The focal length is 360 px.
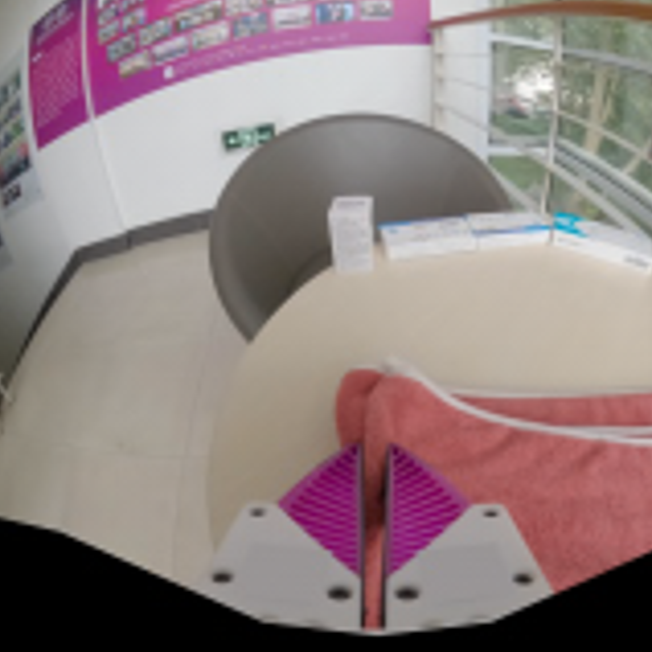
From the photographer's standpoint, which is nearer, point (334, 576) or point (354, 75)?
point (334, 576)

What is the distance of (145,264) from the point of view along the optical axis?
7.054 feet

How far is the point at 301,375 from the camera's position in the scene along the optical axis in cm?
29.9

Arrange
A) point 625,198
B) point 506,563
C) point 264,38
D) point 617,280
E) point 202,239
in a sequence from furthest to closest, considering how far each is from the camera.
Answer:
point 202,239
point 264,38
point 625,198
point 617,280
point 506,563

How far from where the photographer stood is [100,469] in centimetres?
107.3

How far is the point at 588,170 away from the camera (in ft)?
5.157

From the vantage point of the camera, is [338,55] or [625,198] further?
[338,55]

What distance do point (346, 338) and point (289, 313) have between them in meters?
0.071

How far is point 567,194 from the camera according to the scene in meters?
1.974

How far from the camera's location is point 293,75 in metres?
1.684

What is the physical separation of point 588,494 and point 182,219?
256.1cm

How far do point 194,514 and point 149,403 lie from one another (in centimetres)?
52.7

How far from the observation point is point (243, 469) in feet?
0.790

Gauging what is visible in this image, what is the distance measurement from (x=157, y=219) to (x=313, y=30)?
5.292ft

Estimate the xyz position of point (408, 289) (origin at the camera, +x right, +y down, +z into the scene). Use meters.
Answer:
(0.083, -0.038, 0.360)

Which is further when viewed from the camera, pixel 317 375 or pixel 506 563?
pixel 317 375

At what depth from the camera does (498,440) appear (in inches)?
7.88

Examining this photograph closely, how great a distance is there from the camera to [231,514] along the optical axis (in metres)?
0.216

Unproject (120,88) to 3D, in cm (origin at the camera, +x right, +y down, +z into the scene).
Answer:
(-139.8, -146.3, 159.6)

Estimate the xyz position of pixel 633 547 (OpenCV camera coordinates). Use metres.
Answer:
(0.172, 0.138, 0.116)

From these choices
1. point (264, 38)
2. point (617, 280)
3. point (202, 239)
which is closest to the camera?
point (617, 280)

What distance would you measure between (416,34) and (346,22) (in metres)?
0.407

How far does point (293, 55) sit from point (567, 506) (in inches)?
86.67
